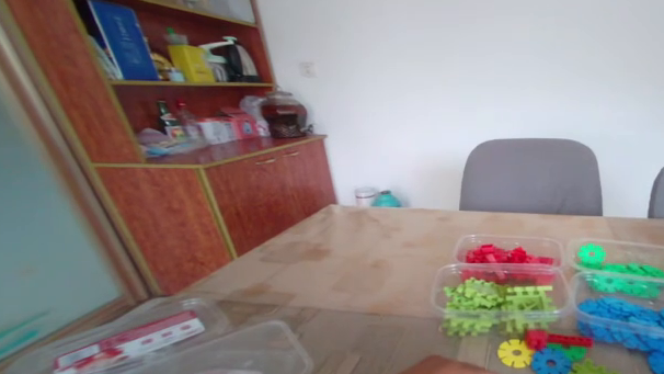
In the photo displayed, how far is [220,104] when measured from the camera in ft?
6.496

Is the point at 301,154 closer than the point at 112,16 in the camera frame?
No

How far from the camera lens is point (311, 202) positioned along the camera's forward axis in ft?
6.521

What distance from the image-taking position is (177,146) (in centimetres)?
177.8

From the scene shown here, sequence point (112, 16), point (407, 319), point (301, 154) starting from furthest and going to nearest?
point (301, 154)
point (112, 16)
point (407, 319)

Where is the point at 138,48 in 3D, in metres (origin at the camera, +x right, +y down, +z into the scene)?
(-0.590, -0.619, 1.535)

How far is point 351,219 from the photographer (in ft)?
2.573

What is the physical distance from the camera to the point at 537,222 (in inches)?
24.46

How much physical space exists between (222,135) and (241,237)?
2.250 feet

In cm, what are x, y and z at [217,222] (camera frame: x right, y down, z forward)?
(-37.8, 17.4, 155.5)

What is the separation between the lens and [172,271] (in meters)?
1.807

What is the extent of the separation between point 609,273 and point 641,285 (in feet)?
0.151

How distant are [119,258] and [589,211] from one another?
1.777 meters

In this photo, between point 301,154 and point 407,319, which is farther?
point 301,154

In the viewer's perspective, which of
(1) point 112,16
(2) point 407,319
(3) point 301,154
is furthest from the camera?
(3) point 301,154

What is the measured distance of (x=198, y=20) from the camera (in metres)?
1.835

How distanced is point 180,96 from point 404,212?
141.4 cm

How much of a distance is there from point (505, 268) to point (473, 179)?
586mm

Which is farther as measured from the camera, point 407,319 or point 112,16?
point 112,16

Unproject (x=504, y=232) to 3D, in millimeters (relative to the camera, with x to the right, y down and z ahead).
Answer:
(307, 117, 595)

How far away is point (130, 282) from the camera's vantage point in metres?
1.867

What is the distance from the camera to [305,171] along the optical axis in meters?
1.982

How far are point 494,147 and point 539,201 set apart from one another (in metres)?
0.253
